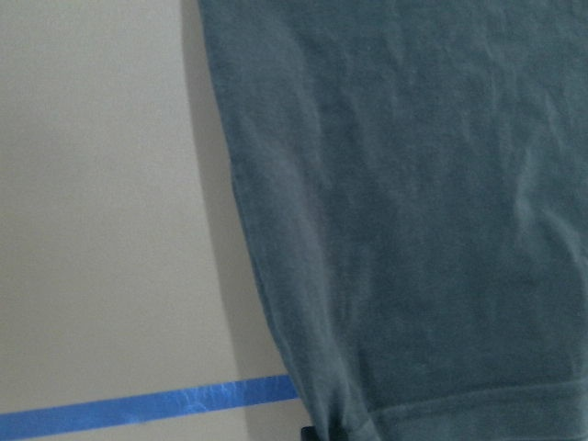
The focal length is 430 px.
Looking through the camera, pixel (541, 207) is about 21 centimetres away.
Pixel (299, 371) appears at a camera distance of 16 centimetres.
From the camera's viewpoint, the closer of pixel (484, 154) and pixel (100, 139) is pixel (100, 139).
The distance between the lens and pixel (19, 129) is 17 centimetres.
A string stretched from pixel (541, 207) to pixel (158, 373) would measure 19 centimetres.
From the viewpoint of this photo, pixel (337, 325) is 18 centimetres away.
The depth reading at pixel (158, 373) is 17 centimetres.
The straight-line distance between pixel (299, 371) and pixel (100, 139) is 12 centimetres.
